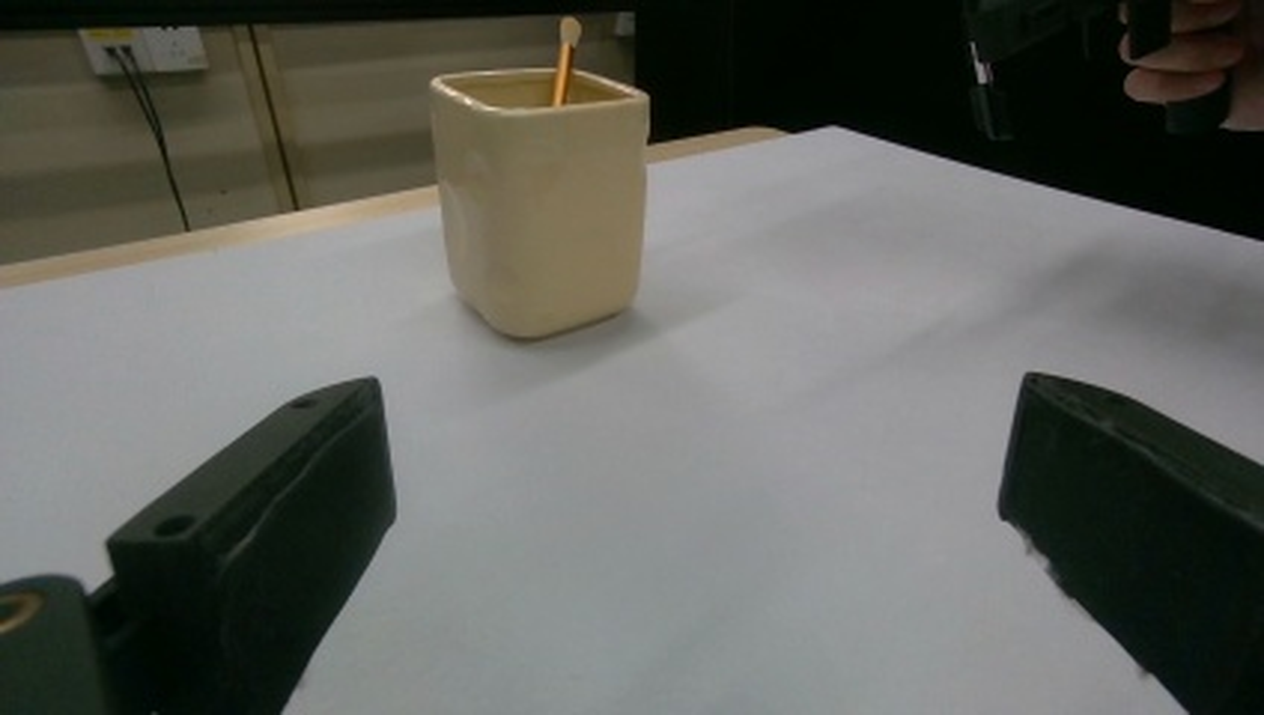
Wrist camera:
Q1. Guess the length of the cup.
A1. 137 millimeters.

Q2. Depth to the cup, please.
A2. 275 millimeters.

Q3. Width across the cup, please.
A3. 96 millimeters.

